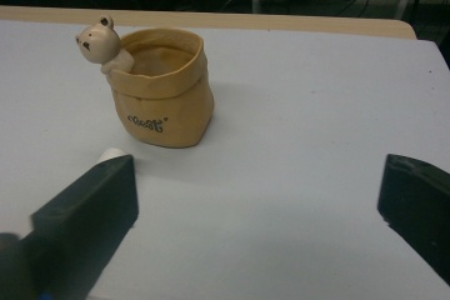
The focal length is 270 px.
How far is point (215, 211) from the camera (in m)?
0.198
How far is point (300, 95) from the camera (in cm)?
27.4
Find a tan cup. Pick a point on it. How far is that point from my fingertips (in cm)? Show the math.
Where the fingertips would meet: pixel (253, 170), depth ~ 11.2 cm
Tan cup: pixel (163, 96), depth ~ 19.2 cm
Forward = object depth - fingertip depth = 19.2 - 11.2 = 8.0 cm
Right of the fingertips ~ -5.8 cm
Down from the fingertips ~ -4.6 cm
Distance = sqrt(forward**2 + right**2 + down**2) = sqrt(8.0**2 + (-5.8)**2 + (-4.6)**2) = 10.9 cm
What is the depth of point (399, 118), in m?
0.245
